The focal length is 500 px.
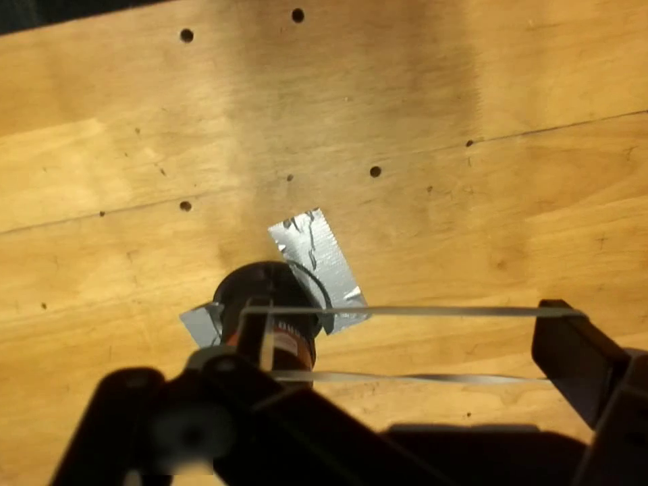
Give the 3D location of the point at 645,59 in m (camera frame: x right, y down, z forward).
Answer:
(0.241, -0.138, 0.380)

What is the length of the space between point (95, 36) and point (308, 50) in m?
0.150

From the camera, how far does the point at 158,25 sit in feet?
1.129

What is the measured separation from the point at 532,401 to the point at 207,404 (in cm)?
51.1

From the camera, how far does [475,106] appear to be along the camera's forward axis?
0.386 meters

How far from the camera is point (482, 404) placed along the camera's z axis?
0.533 meters

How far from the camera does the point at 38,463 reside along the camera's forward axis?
0.532 meters

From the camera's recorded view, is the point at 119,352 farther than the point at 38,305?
Yes

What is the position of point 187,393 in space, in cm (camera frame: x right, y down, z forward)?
(-3.1, 3.4, 11.1)

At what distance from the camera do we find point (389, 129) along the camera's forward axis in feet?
1.281

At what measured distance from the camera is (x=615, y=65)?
380 mm

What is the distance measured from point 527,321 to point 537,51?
0.249 m

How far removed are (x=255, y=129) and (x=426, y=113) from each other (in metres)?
0.133

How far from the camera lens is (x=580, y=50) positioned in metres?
0.373

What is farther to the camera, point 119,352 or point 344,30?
point 119,352

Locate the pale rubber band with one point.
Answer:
(445, 310)

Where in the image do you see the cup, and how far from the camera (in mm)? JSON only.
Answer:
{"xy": [290, 343], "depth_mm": 368}

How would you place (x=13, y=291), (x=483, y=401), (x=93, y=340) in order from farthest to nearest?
(x=483, y=401)
(x=93, y=340)
(x=13, y=291)

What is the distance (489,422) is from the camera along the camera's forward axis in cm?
54.6
